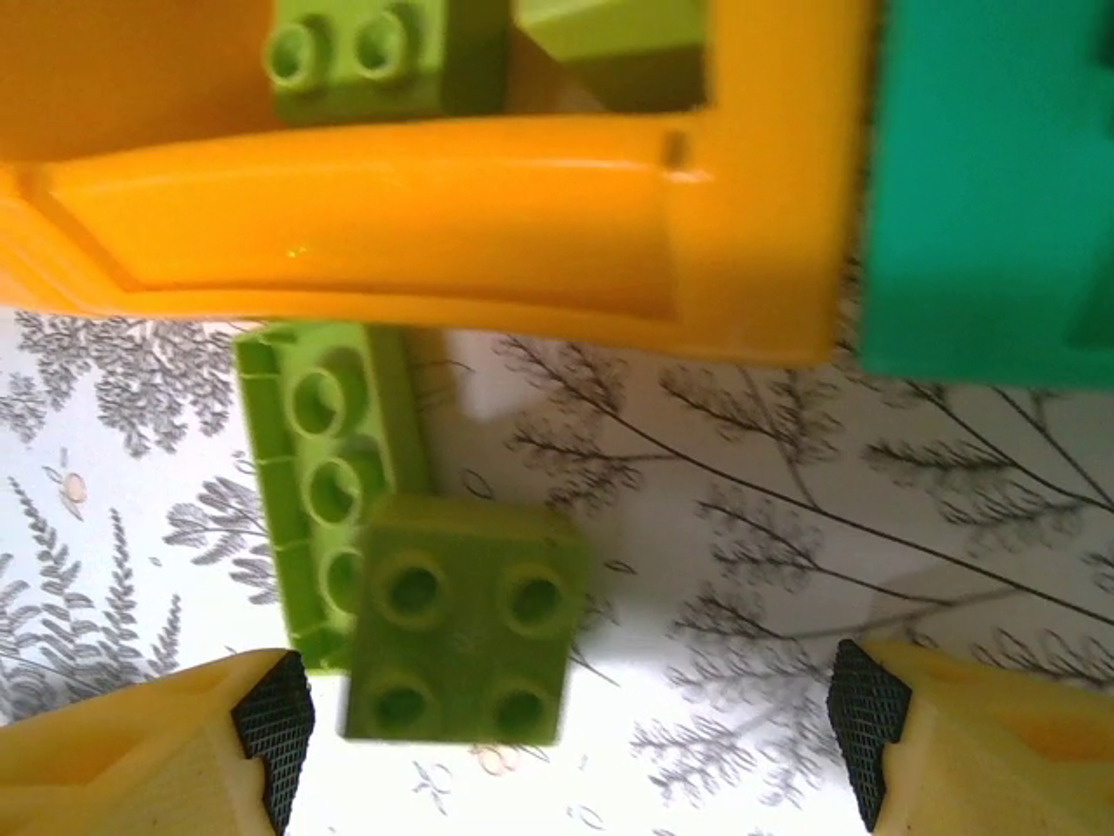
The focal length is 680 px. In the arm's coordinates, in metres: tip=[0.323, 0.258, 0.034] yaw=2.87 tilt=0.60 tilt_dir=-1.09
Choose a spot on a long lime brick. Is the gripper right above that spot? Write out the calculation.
Long lime brick: at (324, 488)
Spot straight below the gripper: (573, 674)
Error right in the picture ≈ -0.052 m
Error up in the picture ≈ 0.023 m
Picture right, in the arm's axes = (cos(yaw), sin(yaw)) = (cos(2.87), sin(2.87)) = (-0.963, 0.268)
Picture up, in the arm's axes = (-sin(yaw), cos(yaw)) = (-0.268, -0.963)
Move = error right × picture right + error up × picture up = -0.052 × (-0.963, 0.268) + 0.023 × (-0.268, -0.963) = (0.044, -0.036) m
Goal = tip + move = (0.323, 0.258) + (0.044, -0.036) = (0.367, 0.222) m
Length of the move = √(0.044² + (-0.036)²) = 0.057 m
Lined up (within 0.02 m)? 0.057 ≥ 0.02, so no
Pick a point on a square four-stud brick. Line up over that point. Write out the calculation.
Square four-stud brick: at (460, 619)
Spot straight below the gripper: (573, 674)
Error right in the picture ≈ -0.014 m
Error up in the picture ≈ 0.008 m
Picture right, in the arm's axes = (cos(yaw), sin(yaw)) = (cos(2.87), sin(2.87)) = (-0.963, 0.268)
Picture up, in the arm's axes = (-sin(yaw), cos(yaw)) = (-0.268, -0.963)
Move = error right × picture right + error up × picture up = -0.014 × (-0.963, 0.268) + 0.008 × (-0.268, -0.963) = (0.011, -0.011) m
Goal = tip + move = (0.323, 0.258) + (0.011, -0.011) = (0.334, 0.247) m
Length of the move = √(0.011² + (-0.011)²) = 0.016 m
Lined up already (within 0.02 m)? 0.016 < 0.02, so yes
